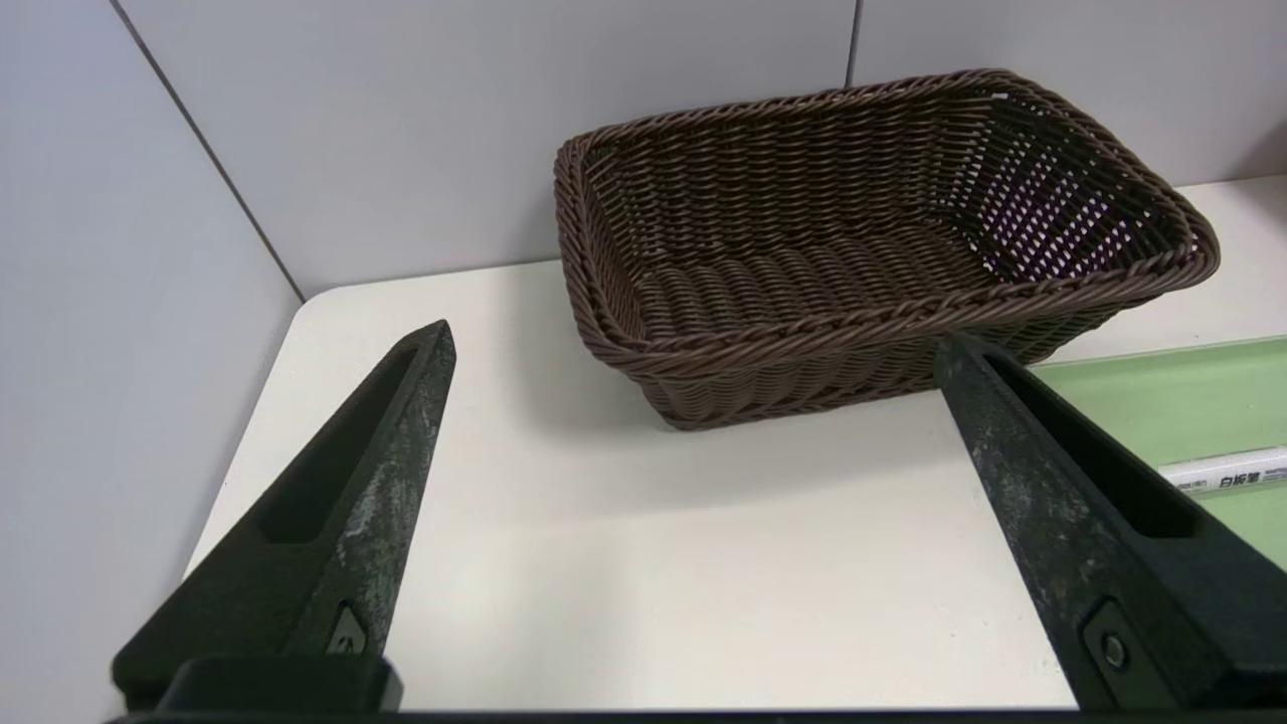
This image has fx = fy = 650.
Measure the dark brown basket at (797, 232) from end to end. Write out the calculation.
True size ≈ 29.6 cm
Opposite edges: (568, 289), (1179, 195)
Size in pixels = √((1179 - 568)² + (289 - 195)²) = 618 px
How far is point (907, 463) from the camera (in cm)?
33.8
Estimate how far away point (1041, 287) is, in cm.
28.0
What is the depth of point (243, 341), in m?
0.418
